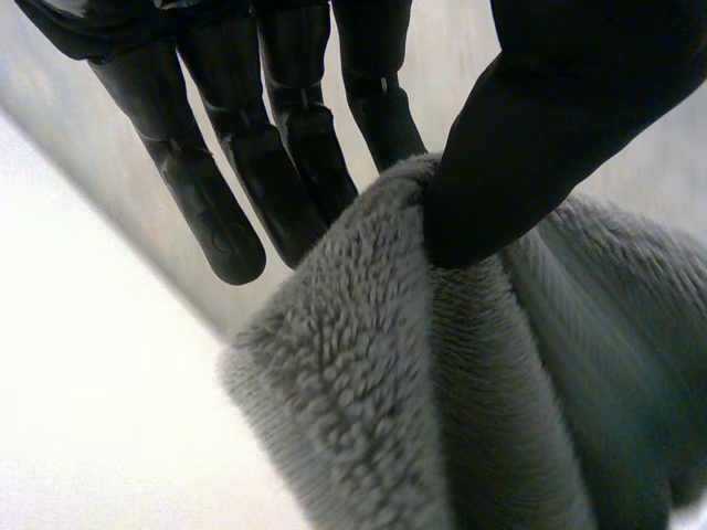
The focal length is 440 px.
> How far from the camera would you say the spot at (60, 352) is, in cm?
Estimated at 44.0 cm.
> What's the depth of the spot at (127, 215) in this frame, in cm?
It's 53.9 cm away.
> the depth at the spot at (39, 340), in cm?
Roughly 44.0 cm from the viewpoint.
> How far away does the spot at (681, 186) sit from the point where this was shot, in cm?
That's 47.1 cm.
